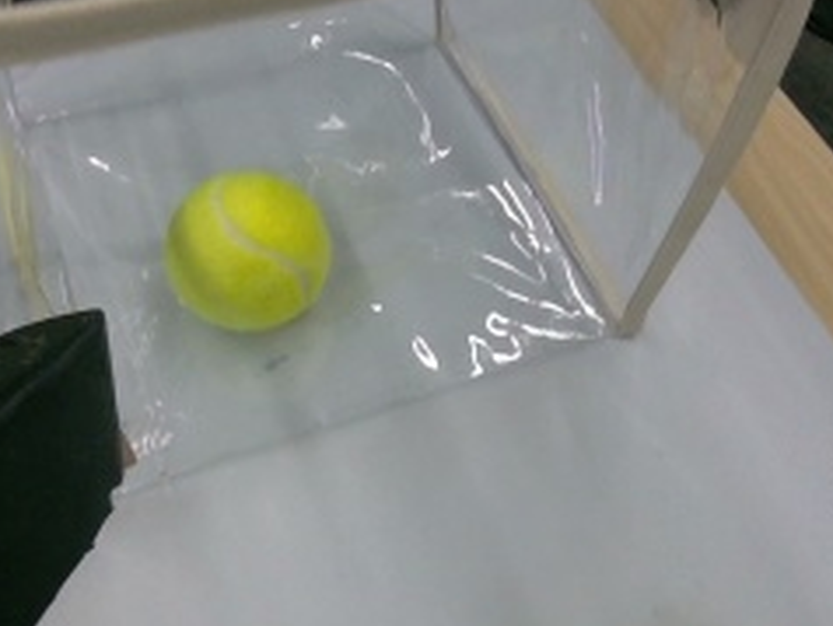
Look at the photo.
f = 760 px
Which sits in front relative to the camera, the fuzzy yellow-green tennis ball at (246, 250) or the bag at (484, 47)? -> That would be the fuzzy yellow-green tennis ball.
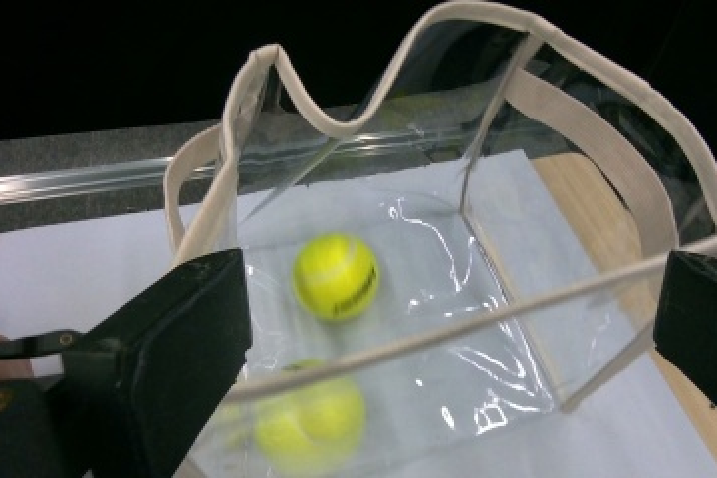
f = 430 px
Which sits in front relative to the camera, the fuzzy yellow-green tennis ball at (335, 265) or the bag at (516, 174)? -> That would be the fuzzy yellow-green tennis ball.
